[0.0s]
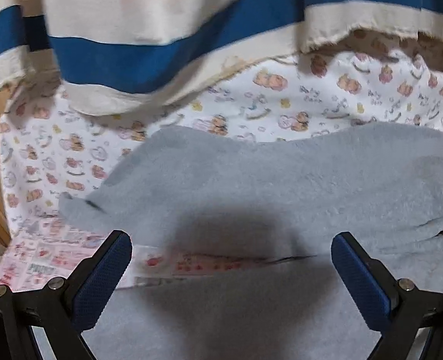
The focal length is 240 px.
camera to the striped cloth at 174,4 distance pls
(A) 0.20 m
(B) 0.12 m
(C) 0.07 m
A

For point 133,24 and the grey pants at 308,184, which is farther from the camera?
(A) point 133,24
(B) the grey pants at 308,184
B

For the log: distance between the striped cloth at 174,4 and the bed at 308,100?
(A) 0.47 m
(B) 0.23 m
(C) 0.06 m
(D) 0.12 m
B

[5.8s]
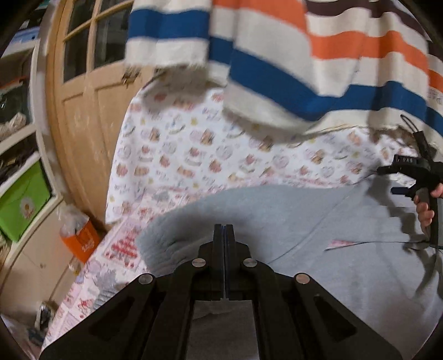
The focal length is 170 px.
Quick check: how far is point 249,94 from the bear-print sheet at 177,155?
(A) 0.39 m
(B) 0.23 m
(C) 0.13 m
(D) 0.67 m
B

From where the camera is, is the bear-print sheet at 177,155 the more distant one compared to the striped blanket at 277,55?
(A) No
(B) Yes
B

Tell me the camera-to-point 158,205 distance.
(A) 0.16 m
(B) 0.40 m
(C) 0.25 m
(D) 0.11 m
C

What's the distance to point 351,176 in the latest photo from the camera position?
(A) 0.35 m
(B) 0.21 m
A

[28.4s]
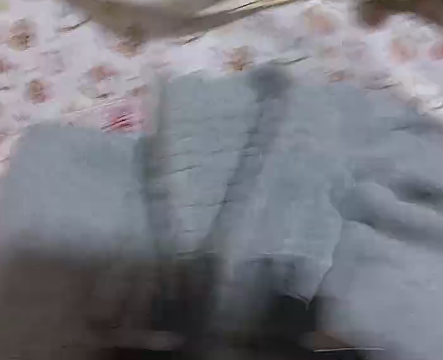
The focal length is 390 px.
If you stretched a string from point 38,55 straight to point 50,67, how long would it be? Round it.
0.02 m

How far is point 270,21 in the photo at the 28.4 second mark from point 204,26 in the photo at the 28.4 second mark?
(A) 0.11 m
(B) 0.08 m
B

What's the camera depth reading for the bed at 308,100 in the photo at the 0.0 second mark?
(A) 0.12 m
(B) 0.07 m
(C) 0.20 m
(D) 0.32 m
D

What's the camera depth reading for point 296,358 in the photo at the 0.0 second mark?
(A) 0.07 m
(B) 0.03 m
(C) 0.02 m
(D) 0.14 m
D

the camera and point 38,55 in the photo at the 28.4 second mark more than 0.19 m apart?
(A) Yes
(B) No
A

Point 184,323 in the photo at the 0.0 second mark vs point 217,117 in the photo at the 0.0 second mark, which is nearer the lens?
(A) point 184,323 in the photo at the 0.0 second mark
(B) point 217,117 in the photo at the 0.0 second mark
A

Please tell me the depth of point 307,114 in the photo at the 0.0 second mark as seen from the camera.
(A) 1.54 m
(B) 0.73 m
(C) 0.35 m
C

